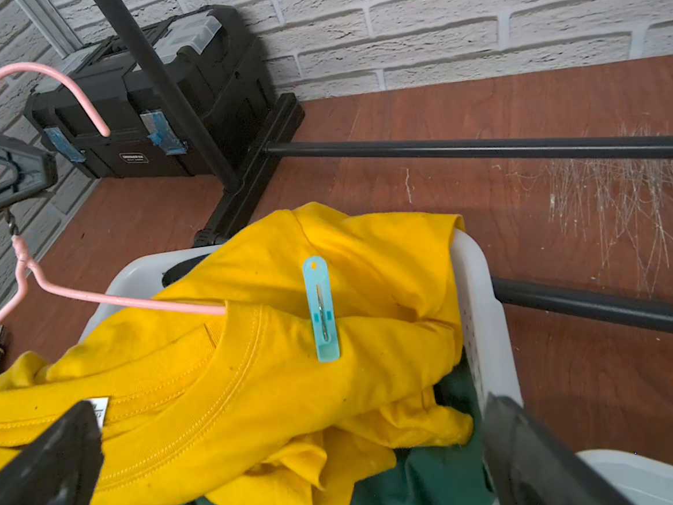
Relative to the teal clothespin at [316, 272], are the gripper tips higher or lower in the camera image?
Lower.

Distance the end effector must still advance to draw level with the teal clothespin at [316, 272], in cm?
13.4 centimeters.

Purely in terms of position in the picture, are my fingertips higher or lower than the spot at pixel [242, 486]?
Higher.

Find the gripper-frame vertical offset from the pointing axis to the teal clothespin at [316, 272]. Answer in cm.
Down: 5.7 centimeters.

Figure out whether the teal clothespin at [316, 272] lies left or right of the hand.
Right.

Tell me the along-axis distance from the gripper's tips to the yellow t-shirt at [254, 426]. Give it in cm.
7.7 centimeters.

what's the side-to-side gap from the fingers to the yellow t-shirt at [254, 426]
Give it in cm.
Left: 2.4 centimeters.

